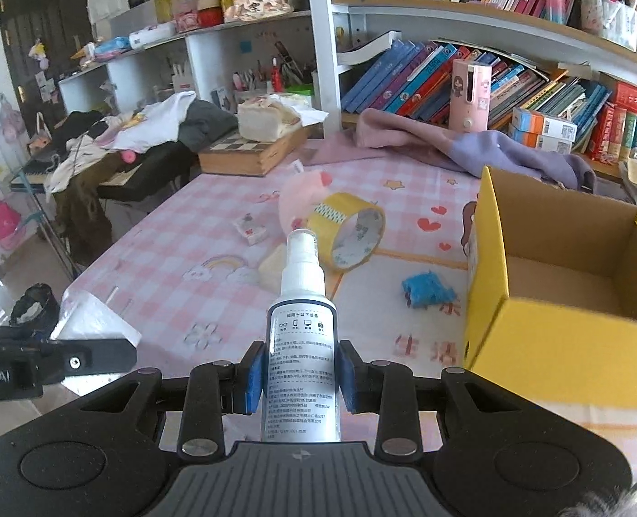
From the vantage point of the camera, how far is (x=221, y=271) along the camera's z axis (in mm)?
420

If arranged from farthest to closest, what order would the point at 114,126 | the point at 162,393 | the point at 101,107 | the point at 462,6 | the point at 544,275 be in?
the point at 101,107, the point at 114,126, the point at 462,6, the point at 544,275, the point at 162,393

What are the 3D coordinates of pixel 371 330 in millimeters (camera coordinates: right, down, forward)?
(54, 72, 335)

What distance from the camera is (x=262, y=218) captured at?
508 mm

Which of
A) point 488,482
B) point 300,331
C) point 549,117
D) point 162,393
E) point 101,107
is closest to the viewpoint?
point 488,482

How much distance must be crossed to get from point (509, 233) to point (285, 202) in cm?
29.4

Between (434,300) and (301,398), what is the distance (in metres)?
0.268

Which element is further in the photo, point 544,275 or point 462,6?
point 462,6

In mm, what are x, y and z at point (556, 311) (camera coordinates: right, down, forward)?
(162, 34, 187)

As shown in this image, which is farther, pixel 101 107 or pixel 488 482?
pixel 101 107

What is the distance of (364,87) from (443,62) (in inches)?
7.96

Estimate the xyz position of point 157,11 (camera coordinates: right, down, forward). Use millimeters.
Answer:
(-560, -899, 879)

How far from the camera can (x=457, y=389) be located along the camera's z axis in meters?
0.077

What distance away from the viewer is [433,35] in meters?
0.714

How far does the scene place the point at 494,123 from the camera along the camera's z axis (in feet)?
2.140

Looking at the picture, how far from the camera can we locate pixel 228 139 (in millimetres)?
681

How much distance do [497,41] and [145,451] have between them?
3.160 feet

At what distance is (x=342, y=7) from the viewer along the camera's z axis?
619 mm

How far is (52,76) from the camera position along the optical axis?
1287 mm

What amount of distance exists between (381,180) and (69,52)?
5.749 feet

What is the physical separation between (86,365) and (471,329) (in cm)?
30.2

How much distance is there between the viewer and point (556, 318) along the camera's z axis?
0.623 ft

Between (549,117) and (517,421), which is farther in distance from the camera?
(549,117)
